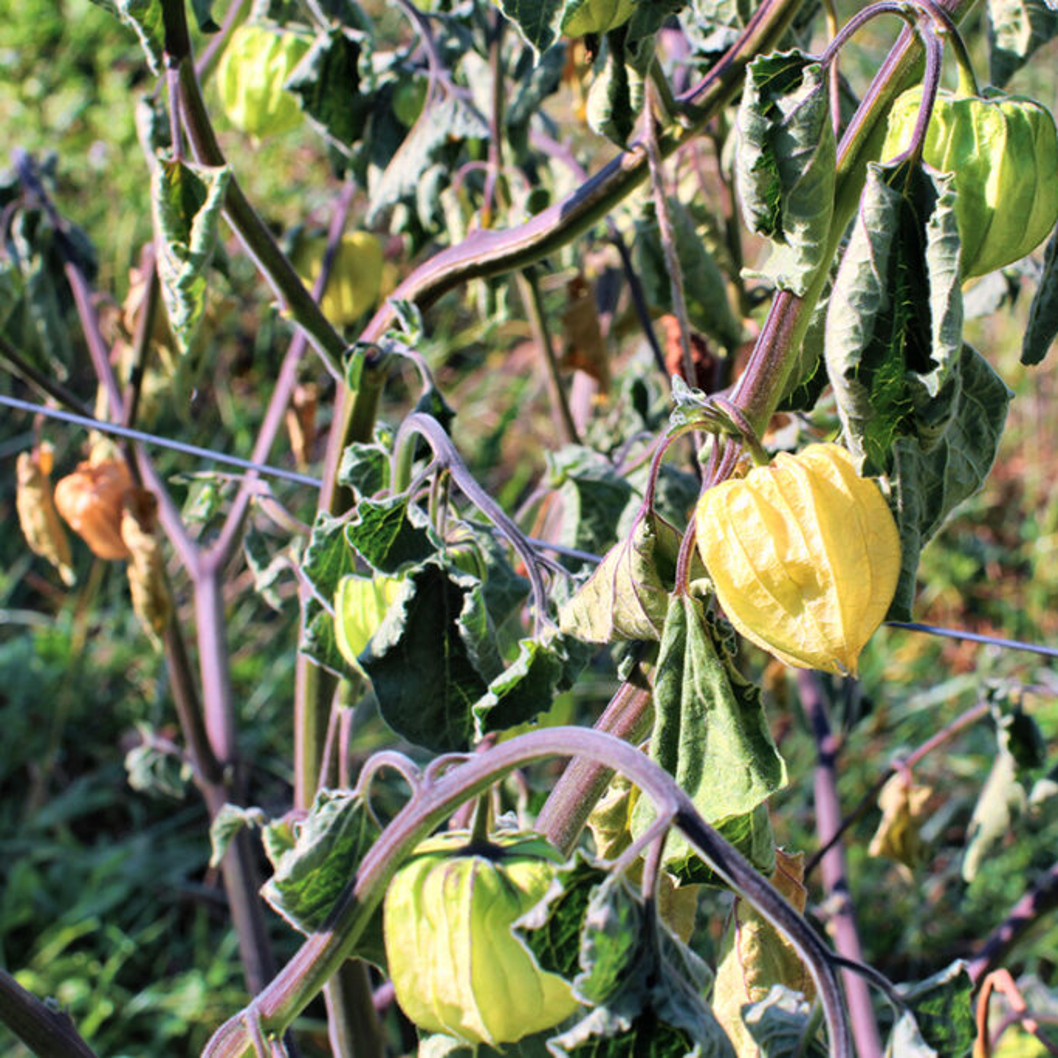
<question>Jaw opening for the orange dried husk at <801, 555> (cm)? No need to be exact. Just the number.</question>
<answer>3</answer>
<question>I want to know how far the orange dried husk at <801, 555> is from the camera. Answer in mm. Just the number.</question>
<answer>406</answer>
